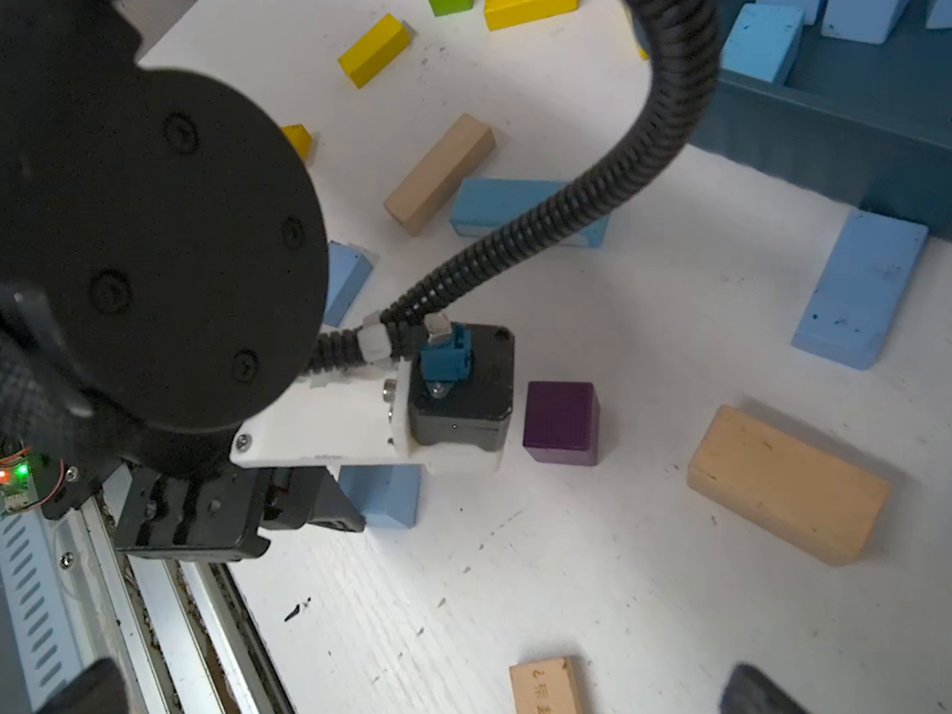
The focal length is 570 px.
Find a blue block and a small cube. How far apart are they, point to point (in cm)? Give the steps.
Blue block: at (851, 309), depth ≈ 23.6 cm
Small cube: at (565, 407), depth ≈ 25.1 cm
Offset across the image ≈ 12.2 cm
Depth offset = 25.1 - 23.6 = 1.5 cm
Total distance = sqrt(offset across the image^2 + depth offset^2) = sqrt(12.2^2 + 1.5^2) = 12.3 cm
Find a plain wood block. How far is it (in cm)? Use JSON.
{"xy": [805, 495], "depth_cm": 20.7}
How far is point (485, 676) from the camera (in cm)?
25.3
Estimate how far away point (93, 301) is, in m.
0.08
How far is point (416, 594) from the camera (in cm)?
27.7
